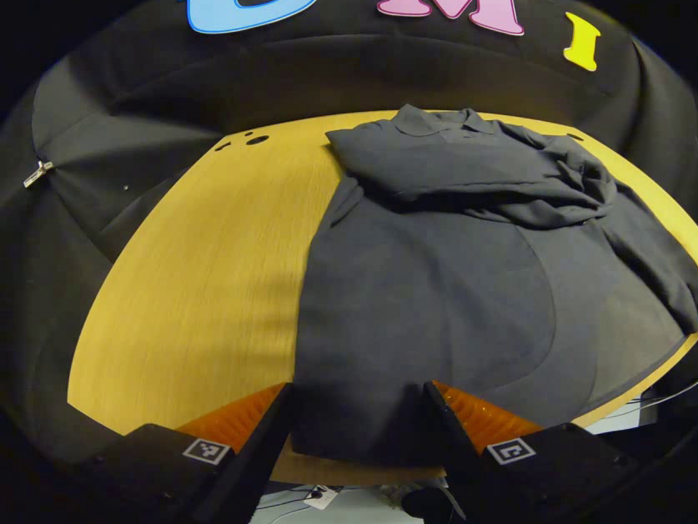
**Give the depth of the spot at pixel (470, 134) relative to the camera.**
Approximately 420 mm.

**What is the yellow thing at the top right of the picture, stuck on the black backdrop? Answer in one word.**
Letter

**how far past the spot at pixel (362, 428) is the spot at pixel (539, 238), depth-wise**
Roughly 85 mm.

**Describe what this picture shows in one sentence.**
A dark grey garment lies partly bunched up on a yellow wooden table, with two orange-tipped gripper fingers in front and a black backdrop with colourful letters behind.

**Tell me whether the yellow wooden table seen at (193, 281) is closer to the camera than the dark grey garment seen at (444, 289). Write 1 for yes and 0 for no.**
0

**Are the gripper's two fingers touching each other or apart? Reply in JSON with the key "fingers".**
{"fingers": "apart"}

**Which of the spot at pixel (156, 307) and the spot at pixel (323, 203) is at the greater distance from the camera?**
The spot at pixel (323, 203) is the more distant one.

